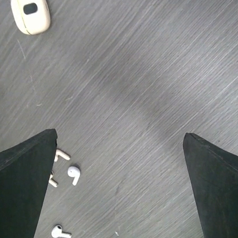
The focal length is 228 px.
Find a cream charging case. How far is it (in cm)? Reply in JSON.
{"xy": [30, 10], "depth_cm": 27.6}
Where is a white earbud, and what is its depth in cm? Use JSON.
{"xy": [73, 173], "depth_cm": 33.3}
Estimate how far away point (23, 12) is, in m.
0.277
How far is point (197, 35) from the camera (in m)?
0.275
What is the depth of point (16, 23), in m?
0.285
